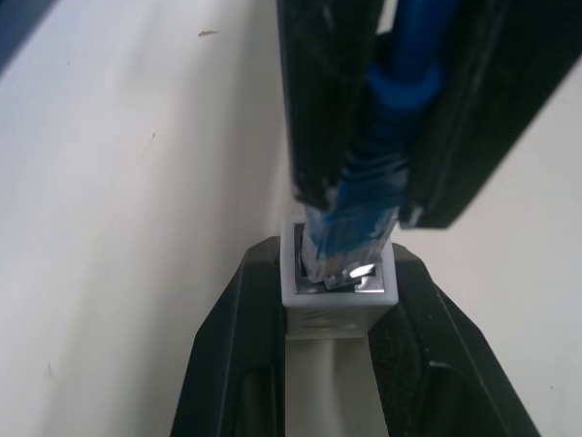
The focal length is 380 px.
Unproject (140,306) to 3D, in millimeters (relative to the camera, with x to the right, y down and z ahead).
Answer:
(-39, 23, 99)

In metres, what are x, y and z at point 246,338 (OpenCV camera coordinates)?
(-0.007, 0.019, 0.061)

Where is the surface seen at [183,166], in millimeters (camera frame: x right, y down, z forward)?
(-33, -16, 117)

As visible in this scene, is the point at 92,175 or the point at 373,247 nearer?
the point at 373,247

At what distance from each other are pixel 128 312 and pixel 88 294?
0.040 ft

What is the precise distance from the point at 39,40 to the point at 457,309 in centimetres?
15.9

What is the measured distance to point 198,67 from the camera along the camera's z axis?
13.3 centimetres

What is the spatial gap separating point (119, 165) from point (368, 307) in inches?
3.43

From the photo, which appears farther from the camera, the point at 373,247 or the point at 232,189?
the point at 232,189

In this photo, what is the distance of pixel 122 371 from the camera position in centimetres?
9.3

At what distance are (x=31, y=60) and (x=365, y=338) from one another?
14.3 cm

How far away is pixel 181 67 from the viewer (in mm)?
133

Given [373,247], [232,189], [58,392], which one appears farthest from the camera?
[232,189]

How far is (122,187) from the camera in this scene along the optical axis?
0.370 ft

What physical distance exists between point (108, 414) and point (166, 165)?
6.8cm

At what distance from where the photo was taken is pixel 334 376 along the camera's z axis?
0.089 metres

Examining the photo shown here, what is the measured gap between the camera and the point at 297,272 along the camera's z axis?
0.070 metres

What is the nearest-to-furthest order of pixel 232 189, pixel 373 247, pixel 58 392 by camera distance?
pixel 373 247, pixel 58 392, pixel 232 189

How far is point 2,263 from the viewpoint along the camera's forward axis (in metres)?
0.103

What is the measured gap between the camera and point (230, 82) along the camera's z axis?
131 millimetres

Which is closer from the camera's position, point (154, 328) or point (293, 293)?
point (293, 293)

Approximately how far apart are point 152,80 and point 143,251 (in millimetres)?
62

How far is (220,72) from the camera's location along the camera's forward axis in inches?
5.21
